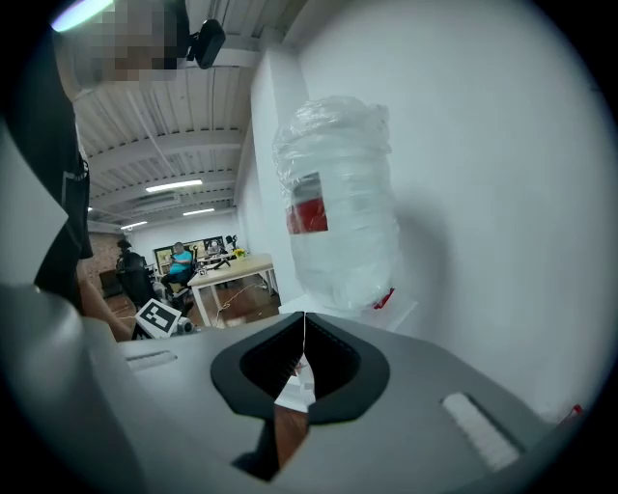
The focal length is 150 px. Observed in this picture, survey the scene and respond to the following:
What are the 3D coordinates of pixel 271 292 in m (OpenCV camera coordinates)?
(-0.594, 0.772, 2.212)

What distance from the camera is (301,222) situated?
27.0 cm

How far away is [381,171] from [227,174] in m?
4.048

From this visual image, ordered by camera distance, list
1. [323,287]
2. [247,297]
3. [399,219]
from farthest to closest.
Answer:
[247,297] > [399,219] > [323,287]

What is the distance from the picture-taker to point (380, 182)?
22.5 centimetres

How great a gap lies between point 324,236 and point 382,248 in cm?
10.4

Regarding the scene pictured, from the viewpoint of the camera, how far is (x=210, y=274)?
4.198 feet

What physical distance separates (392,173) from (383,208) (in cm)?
33.0

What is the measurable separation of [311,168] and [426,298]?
54.9cm

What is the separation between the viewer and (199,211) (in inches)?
152.47

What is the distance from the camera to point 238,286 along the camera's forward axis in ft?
9.186

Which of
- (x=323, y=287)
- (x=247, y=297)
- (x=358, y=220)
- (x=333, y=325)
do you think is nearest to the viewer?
(x=333, y=325)

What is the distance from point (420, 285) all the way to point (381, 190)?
1.351 feet

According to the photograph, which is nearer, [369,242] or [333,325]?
[333,325]

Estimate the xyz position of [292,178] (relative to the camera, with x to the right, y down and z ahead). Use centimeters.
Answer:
(-3.2, -12.2, 25.5)

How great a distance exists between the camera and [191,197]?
141.55 inches

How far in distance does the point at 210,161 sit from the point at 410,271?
377.8cm

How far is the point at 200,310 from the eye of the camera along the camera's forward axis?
3.687ft

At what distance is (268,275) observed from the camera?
2.195 meters

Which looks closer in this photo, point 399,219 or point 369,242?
point 369,242

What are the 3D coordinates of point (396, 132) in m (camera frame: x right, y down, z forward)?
(0.296, -0.380, 0.382)

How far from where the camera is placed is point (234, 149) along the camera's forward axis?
2.430 metres
